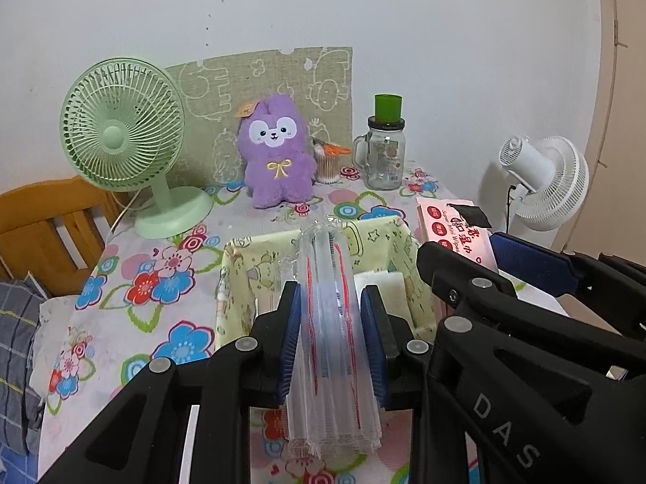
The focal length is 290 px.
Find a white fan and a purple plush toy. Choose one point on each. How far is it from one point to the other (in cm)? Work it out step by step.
White fan: at (552, 171), depth ≈ 59.5 cm
Purple plush toy: at (280, 171), depth ≈ 50.3 cm
Difference in the image plane ≈ 69.2 cm
Depth difference = 59.5 - 50.3 = 9.2 cm
Total distance = √(difference in the image plane² + depth difference²) = √(69.2² + 9.2²) = 69.8 cm
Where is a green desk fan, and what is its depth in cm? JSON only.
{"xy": [122, 113], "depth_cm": 29.5}
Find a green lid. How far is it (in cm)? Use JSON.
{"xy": [386, 102], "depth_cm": 48.6}
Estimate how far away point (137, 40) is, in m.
0.402
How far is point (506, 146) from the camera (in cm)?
65.4
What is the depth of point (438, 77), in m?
0.605
